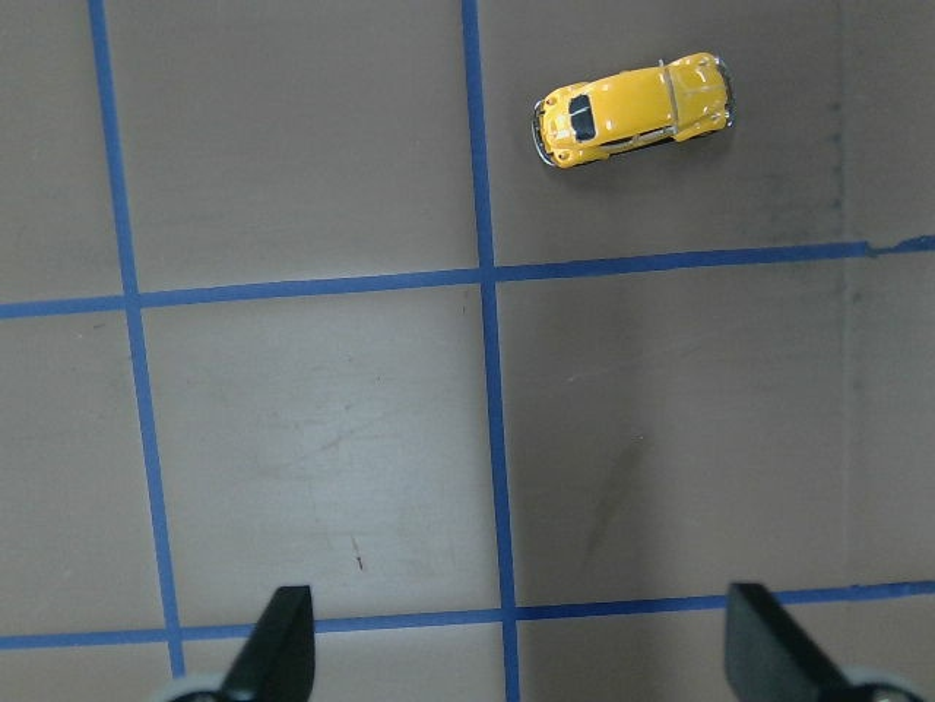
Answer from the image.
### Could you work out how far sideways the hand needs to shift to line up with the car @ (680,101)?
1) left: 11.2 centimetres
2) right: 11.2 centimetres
2) right: 11.2 centimetres

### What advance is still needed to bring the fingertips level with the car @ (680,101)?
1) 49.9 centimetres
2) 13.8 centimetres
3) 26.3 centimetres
3) 26.3 centimetres

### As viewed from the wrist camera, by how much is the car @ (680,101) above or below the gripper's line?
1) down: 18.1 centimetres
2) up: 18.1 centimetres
2) up: 18.1 centimetres

